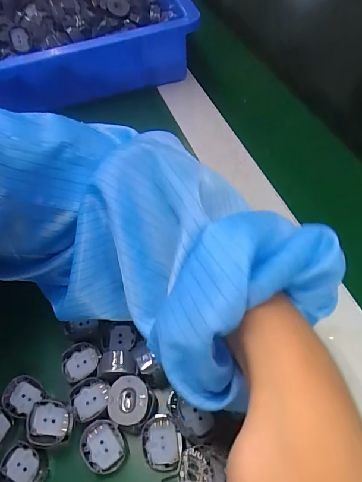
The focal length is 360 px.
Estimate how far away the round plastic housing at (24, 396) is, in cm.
24.7
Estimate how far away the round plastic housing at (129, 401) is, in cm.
22.9
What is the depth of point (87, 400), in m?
0.234
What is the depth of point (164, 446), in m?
0.213
